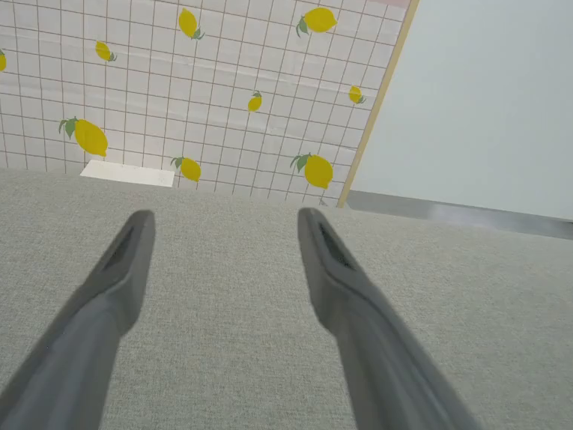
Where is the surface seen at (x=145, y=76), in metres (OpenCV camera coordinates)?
(-0.318, -0.320, 0.774)

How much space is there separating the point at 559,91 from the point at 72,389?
146.1cm

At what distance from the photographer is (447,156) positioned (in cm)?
124.2

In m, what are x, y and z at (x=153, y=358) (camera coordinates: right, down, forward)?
(-0.082, 0.090, 0.221)

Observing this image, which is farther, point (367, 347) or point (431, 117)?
point (431, 117)

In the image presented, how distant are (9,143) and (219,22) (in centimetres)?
59.8

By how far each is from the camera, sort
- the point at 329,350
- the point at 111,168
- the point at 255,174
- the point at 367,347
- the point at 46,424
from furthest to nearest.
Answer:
the point at 255,174
the point at 111,168
the point at 329,350
the point at 367,347
the point at 46,424

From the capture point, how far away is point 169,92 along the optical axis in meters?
0.81

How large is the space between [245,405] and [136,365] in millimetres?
69

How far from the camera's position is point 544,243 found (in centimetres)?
55.0

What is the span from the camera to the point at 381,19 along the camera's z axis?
82.6cm

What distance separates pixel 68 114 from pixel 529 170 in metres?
1.41

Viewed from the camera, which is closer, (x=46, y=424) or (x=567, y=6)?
(x=46, y=424)

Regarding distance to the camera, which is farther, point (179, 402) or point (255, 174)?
point (255, 174)

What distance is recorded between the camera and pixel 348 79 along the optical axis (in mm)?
879

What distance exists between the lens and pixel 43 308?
225 millimetres

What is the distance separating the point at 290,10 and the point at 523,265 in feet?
2.08

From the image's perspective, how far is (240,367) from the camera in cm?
23.6

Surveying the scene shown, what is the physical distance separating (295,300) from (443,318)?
127 millimetres

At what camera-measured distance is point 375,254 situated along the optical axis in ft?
1.31

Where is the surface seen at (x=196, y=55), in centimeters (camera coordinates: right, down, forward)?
(-19.8, -35.9, 77.7)

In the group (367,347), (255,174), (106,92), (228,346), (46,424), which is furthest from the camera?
(255,174)

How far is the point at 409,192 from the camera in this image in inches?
50.90
